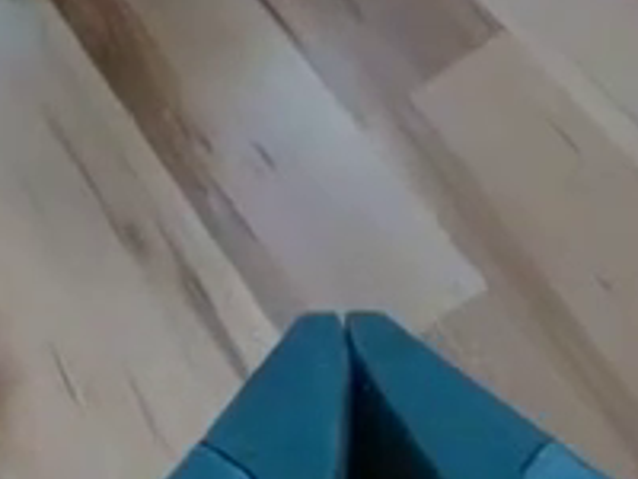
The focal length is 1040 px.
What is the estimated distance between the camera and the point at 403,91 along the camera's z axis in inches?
10.07

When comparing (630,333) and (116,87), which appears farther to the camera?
(116,87)

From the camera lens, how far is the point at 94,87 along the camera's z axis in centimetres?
26.6

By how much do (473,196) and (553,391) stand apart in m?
0.048

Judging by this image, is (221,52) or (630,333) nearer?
(630,333)

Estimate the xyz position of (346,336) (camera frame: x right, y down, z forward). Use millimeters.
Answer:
(2, 9, 99)

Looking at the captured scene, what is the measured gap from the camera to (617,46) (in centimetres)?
25.3

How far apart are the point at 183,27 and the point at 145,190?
1.88 inches

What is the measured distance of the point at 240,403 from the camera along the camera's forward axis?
83mm

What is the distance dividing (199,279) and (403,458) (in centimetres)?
16.7

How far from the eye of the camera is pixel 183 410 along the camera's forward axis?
23.1cm

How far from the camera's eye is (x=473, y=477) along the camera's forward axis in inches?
2.82

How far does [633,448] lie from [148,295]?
0.364ft

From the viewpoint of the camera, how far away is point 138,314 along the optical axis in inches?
9.50

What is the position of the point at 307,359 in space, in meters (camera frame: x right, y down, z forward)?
(-0.001, 0.011, 0.093)

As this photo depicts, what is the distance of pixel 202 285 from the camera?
0.242 m

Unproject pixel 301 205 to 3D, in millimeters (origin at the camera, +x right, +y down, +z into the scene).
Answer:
(-5, -8, 247)

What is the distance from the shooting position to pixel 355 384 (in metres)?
0.089

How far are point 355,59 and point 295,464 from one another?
19.8 centimetres

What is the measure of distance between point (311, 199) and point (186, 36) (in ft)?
0.193

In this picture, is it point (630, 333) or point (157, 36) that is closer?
point (630, 333)
